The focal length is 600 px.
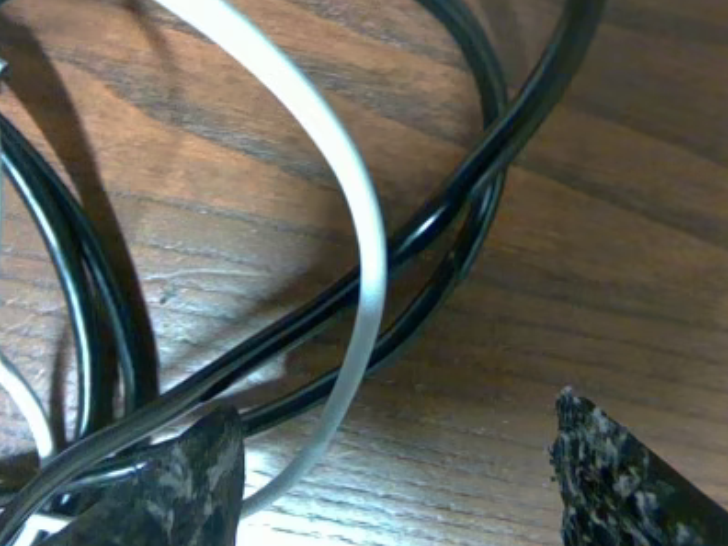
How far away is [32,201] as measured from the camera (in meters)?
0.11

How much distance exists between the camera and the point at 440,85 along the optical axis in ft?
0.37

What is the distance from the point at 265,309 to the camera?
0.12 metres

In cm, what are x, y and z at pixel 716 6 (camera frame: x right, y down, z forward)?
(6.8, -5.2, 11.0)

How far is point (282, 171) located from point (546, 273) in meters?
0.05

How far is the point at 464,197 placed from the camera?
0.11m

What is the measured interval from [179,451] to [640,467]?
58mm

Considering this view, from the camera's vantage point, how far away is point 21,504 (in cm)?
11.2

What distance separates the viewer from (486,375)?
0.378 feet

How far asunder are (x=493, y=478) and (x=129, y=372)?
0.07 metres

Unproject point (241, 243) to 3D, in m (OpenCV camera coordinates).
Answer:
(-0.023, -0.006, 0.114)

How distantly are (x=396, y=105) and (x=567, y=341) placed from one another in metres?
0.06

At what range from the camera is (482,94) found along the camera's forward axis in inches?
4.39

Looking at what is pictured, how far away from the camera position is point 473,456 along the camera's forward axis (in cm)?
11.6

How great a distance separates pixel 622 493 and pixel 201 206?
85 millimetres

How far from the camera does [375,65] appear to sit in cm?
11.2

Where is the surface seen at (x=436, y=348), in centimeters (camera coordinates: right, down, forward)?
(1.4, 1.4, 11.5)

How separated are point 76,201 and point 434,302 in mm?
70
